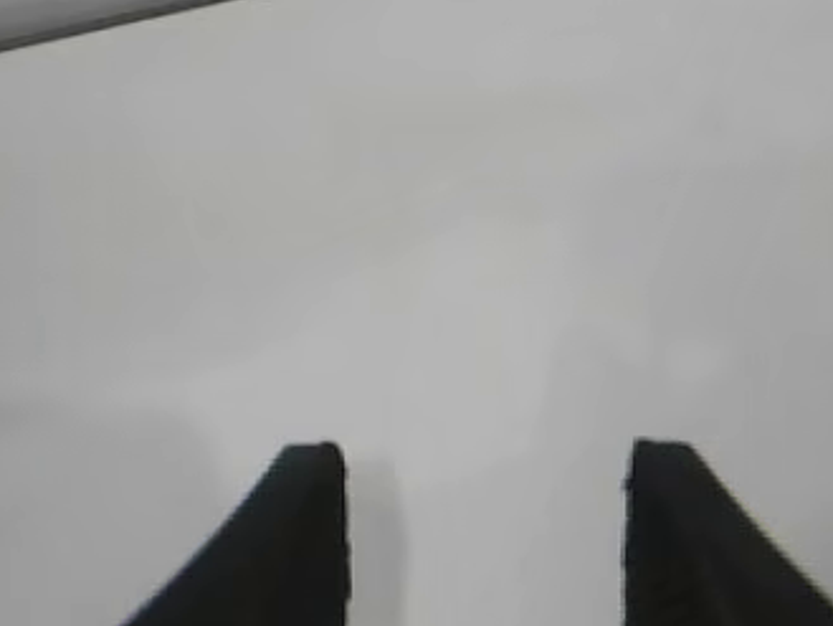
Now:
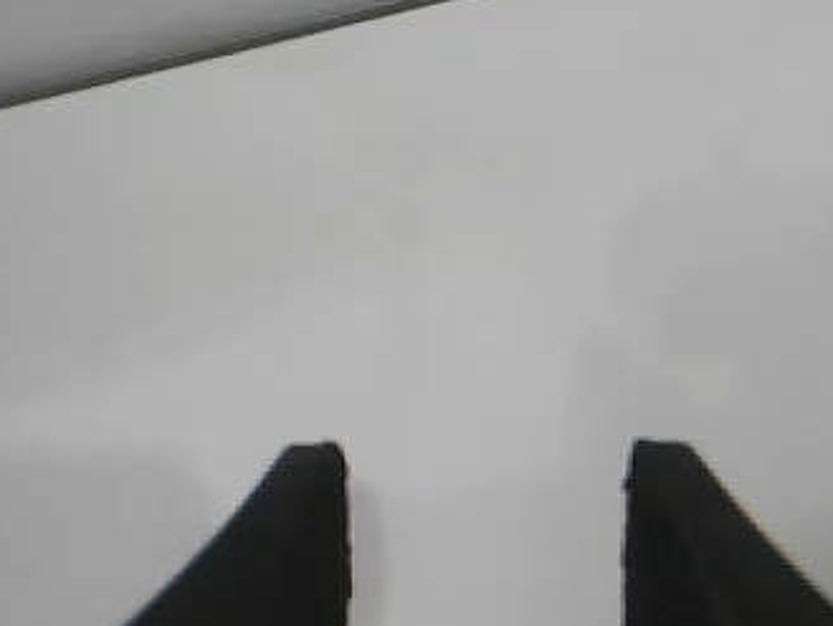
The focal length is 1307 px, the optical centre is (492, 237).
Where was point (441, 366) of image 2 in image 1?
[443, 341]
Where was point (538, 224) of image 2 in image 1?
[546, 190]
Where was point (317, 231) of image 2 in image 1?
[312, 197]
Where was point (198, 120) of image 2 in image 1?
[185, 76]
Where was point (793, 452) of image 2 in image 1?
[814, 434]
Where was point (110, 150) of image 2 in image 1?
[90, 108]
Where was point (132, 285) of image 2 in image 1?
[114, 252]
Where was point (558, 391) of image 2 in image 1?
[566, 368]
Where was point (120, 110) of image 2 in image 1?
[101, 65]
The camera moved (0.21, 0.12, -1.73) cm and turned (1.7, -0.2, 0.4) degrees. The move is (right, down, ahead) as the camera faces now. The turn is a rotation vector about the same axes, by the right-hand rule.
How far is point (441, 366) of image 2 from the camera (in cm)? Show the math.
Same point in image 1: (443, 341)
Lens distortion: small
With the camera's turn undone = (443, 341) rotated by (-1.7, 0.2, -0.4) degrees = (448, 380)
Disparity in y = 380 − 366 = 14 px
Pixels from centre = 380 − 237 = 143 px
Depth = (focal length × move down − pixels from centre × move ahead) ÷ disparity = (1307 × 0.12 − 143 × (-1.73)) ÷ 14 = (156.84 − (-247.39)) ÷ 14 = 404.23 ÷ 14 = 28.9 cm
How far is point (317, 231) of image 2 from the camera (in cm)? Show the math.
Same point in image 1: (312, 197)
Lens distortion: small
With the camera's turn undone = (312, 197) rotated by (-1.7, 0.2, -0.4) degrees = (317, 237)
Disparity in y = 237 − 231 = 6 px, too small to triangulate
Depth ≈ 28.8 cm
